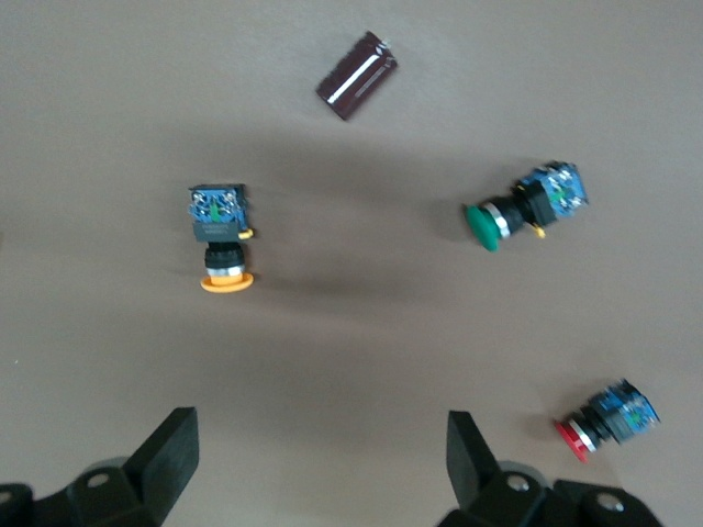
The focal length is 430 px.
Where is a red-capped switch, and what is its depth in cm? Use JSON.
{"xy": [606, 422], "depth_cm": 37.1}
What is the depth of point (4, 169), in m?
0.318
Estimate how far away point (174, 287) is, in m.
0.353
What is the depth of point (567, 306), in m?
0.360
